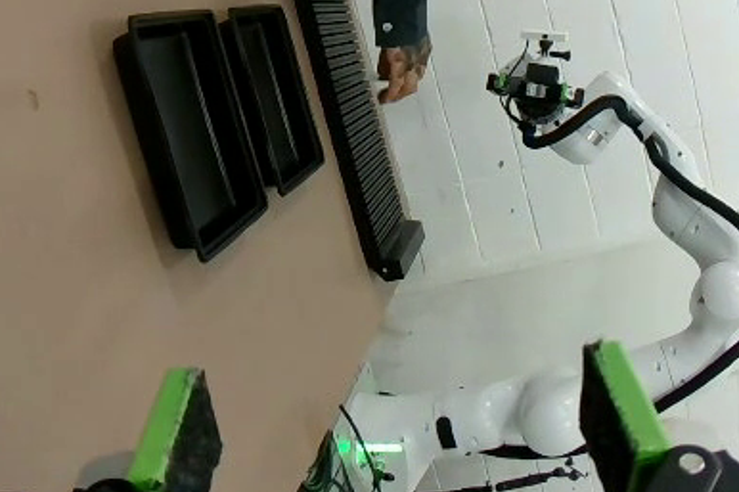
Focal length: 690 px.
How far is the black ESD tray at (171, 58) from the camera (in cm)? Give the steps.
Physical size ≈ 18.9 cm
Opposite edges: (158, 15), (225, 246)
Apparent size = √((225 - 158)² + (246 - 15)²) = 241 px
Distance from the camera = focal length · physical size / apparent size = 690 · 18.9 / 241 = 54.1 cm
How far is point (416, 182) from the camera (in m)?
2.14
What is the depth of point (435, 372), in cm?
217.6
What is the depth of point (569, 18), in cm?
201.6
